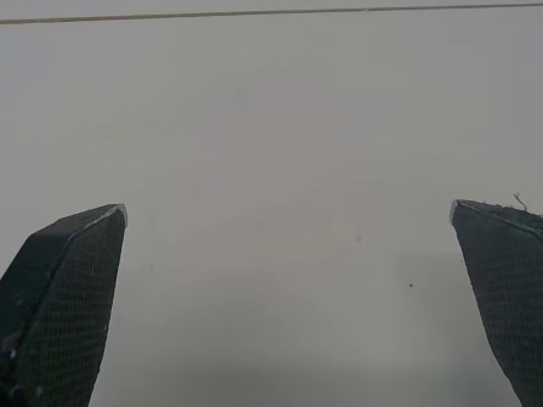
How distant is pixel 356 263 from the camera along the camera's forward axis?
124mm

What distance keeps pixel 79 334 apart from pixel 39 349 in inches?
0.46

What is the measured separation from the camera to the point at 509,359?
81mm

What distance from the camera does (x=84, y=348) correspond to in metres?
0.076

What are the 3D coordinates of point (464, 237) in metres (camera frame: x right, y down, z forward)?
(0.040, 0.007, 0.100)

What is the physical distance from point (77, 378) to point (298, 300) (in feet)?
0.181

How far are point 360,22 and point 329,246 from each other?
0.132 meters

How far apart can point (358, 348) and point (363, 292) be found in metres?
0.016

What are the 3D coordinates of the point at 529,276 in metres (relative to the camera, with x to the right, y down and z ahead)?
(0.040, 0.011, 0.076)

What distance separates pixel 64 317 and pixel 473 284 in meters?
0.075

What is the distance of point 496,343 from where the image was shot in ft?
0.282

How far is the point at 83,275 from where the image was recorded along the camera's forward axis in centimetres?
7.6

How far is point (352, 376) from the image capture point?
10.0 cm

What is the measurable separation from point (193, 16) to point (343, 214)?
15.2cm

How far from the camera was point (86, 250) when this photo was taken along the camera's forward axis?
0.078m

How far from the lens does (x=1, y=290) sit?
64 mm

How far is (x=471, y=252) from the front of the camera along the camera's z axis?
9.7 cm

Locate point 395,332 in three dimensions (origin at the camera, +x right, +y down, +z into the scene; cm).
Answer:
(2.7, 2.8, 10.8)
